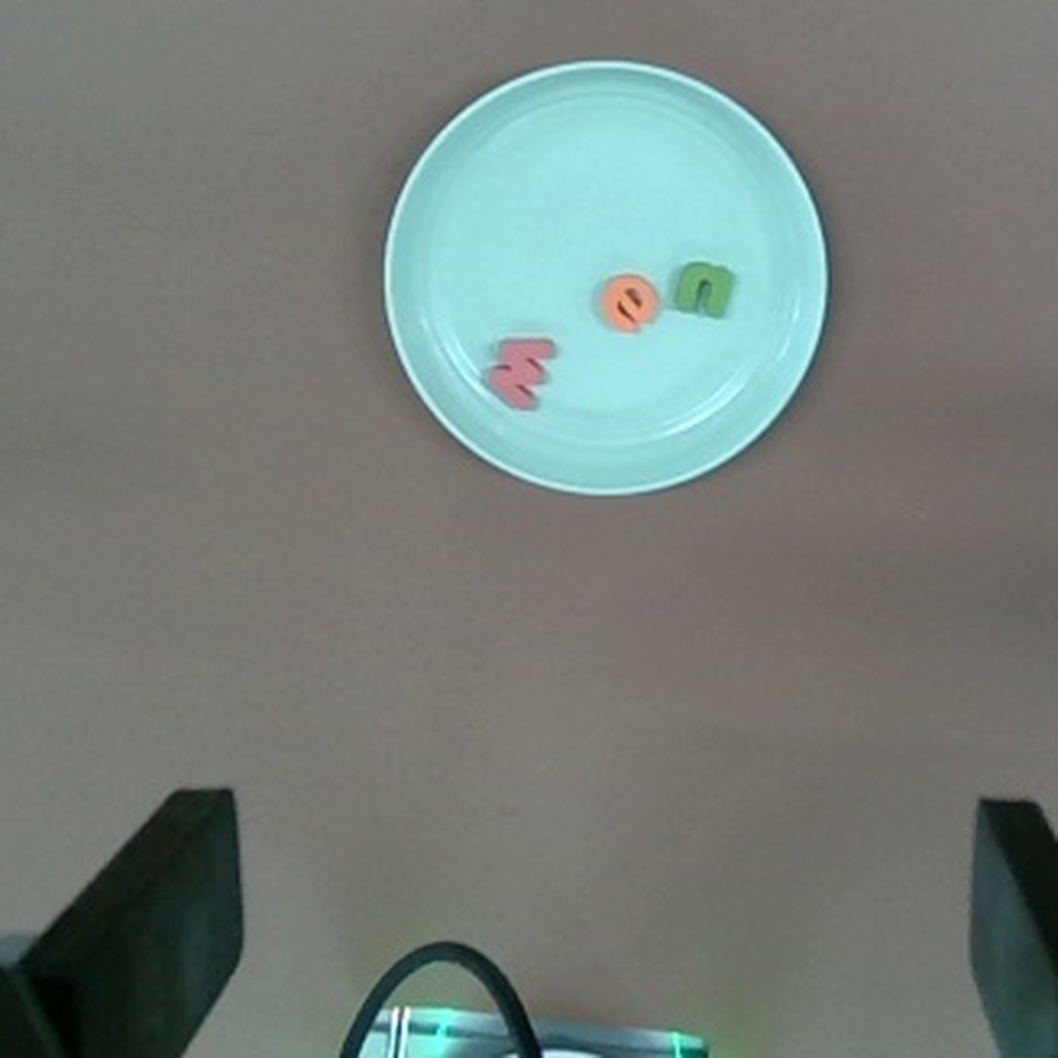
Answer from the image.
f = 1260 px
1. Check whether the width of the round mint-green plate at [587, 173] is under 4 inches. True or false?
False
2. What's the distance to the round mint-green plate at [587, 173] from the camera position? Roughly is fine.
Maybe 22 inches.
